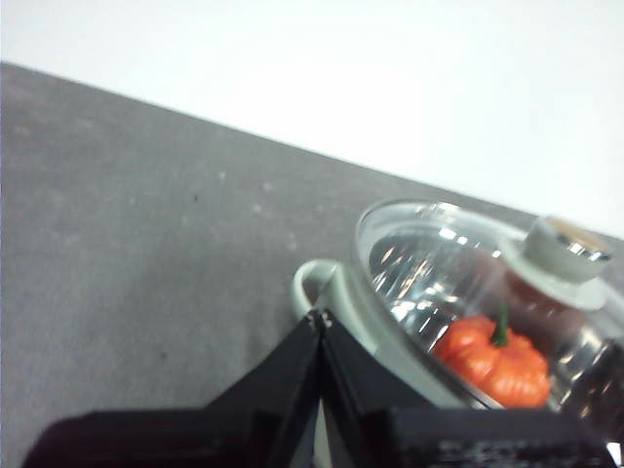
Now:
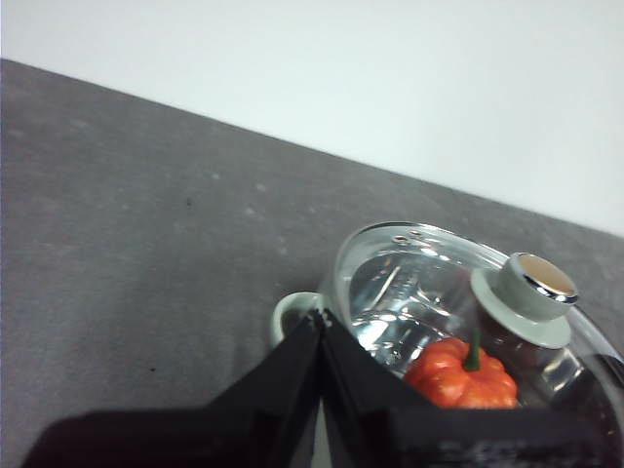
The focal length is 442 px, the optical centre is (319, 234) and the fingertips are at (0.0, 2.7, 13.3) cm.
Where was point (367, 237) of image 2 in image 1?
[382, 215]
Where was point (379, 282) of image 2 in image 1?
[396, 268]
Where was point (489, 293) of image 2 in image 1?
[521, 258]
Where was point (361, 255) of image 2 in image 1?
[377, 233]
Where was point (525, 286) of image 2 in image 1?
[556, 246]
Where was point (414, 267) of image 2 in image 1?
[431, 252]
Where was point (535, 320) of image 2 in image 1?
[569, 281]
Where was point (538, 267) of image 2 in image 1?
[569, 226]
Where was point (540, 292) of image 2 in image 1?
[572, 252]
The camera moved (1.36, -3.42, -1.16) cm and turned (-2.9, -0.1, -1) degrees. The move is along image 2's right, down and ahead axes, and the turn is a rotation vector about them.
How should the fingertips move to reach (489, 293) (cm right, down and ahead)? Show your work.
In image 1: (521, 258)
Lens distortion: small
With the camera's turn undone = (521, 258) rotated by (2.9, 0.1, 1) degrees = (521, 239)
Shift in y = 239 - 293 = -54 px
Pixels from centre = 239 - 234 = 5 px
Depth = (focal length · move down - pixels from centre · move ahead) / shift = (442 · (-3.42) - 5 · (-1.16)) / (-54) = (-1511.64 - (-5.8)) / (-54) = -1505.84 / (-54) = 27.9 cm
Right of the camera = (x - centre x) · depth / focal length = (489 - 319) · 27.9 / 442 = 10.7 cm
Down from the camera = (y - centre y) · depth / focal length = (293 - 234) · 27.9 / 442 = 3.7 cm
From the fingertips = (right, down, depth) - fingertips = (10.7, 3.7, 27.9) - (0.0, 2.7, 13.3) = (10.7, 1.0, 14.6) cm
Would closing now pinch that exact spot? no
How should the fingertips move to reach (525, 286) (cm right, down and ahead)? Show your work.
In image 1: (556, 246)
Lens distortion: small
With the camera's turn undone = (556, 246) rotated by (2.9, 0.1, 1) degrees = (557, 228)
Shift in y = 228 - 286 = -58 px
Pixels from centre = 228 - 234 = -6 px
Depth = (focal length · move down - pixels from centre · move ahead) / shift = (442 · (-3.42) - (-6) · (-1.16)) / (-58) = (-1511.64 - 6.96) / (-58) = -1518.6 / (-58) = 26.2 cm
Right of the camera = (x - centre x) · depth / focal length = (525 - 319) · 26.2 / 442 = 12.2 cm
Down from the camera = (y - centre y) · depth / focal length = (286 - 234) · 26.2 / 442 = 3.1 cm
From the fingertips = (right, down, depth) - fingertips = (12.2, 3.1, 26.2) - (0.0, 2.7, 13.3) = (12.2, 0.4, 12.9) cm
Would closing now pinch that exact spot? no
